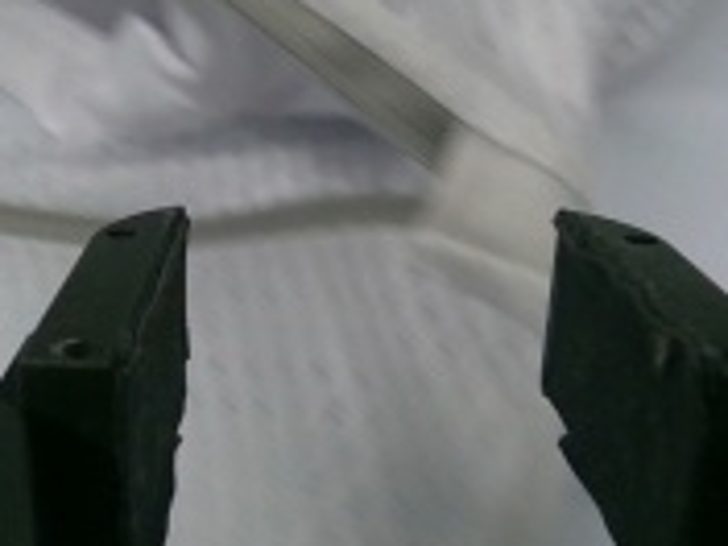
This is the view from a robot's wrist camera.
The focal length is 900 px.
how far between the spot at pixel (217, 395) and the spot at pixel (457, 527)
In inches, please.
2.0
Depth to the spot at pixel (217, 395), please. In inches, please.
7.1
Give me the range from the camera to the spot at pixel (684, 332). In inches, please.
3.0
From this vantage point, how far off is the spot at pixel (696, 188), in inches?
8.4
